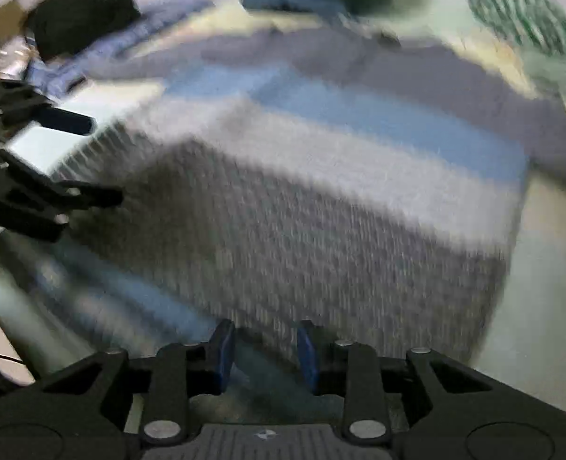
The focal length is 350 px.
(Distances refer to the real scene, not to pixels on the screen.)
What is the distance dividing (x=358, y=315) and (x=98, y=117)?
0.350 m

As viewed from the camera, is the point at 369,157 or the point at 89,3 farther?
the point at 89,3

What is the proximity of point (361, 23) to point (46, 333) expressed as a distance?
538mm

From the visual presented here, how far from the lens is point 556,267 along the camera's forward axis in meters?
0.170

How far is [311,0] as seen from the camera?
0.432 metres

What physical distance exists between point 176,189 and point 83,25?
2.105ft

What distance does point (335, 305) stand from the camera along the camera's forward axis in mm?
171

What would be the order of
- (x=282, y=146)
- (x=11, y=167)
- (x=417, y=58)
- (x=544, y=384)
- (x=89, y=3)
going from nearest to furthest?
(x=544, y=384) < (x=11, y=167) < (x=282, y=146) < (x=417, y=58) < (x=89, y=3)

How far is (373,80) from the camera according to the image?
31.2 centimetres

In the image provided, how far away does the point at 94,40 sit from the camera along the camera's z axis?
0.594 m

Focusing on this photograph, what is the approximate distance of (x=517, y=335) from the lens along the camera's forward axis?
0.494ft

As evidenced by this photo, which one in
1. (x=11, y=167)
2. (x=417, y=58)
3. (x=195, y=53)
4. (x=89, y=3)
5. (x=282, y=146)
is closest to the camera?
(x=11, y=167)

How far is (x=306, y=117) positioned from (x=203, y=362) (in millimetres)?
233

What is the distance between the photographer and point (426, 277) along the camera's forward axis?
17.7 cm

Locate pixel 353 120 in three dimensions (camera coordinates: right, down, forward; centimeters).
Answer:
(5.8, -8.9, 26.9)

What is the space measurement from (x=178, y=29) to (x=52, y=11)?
34.9cm

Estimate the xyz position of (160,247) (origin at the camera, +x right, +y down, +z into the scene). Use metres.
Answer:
(-0.075, 0.011, 0.205)

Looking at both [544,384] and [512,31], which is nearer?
[544,384]

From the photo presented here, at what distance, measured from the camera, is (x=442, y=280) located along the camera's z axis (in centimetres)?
17.5

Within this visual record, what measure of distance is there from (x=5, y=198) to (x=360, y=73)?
0.327m

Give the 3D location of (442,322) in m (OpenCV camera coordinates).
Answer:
(0.082, 0.047, 0.161)

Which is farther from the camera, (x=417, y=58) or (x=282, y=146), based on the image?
(x=417, y=58)

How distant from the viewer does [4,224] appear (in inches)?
6.15
